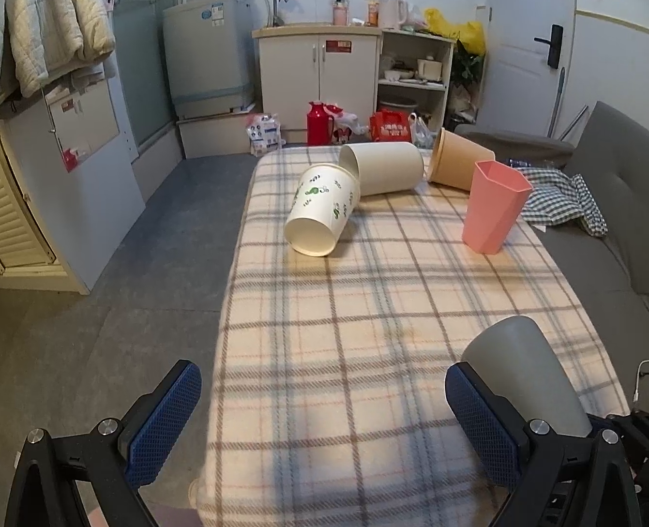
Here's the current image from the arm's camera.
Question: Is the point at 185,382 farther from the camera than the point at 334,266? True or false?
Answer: false

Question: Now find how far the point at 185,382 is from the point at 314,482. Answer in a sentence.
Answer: The distance separating the point at 314,482 and the point at 185,382 is roughly 125mm.

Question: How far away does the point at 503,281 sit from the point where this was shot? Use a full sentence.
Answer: The distance between the camera and the point at 503,281 comes out to 283mm.

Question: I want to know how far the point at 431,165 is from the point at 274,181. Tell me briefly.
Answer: The point at 431,165 and the point at 274,181 are 244mm apart.

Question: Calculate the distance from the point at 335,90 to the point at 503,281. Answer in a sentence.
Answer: distance from the point at 335,90 to the point at 503,281 is roughly 1714mm

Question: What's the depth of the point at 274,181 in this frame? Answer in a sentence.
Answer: From where the picture was taken, the point at 274,181 is about 423mm away.

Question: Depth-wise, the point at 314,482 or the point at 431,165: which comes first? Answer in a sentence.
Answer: Of the point at 314,482 and the point at 431,165, nearest the camera position is the point at 314,482.

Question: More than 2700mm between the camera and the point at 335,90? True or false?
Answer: false

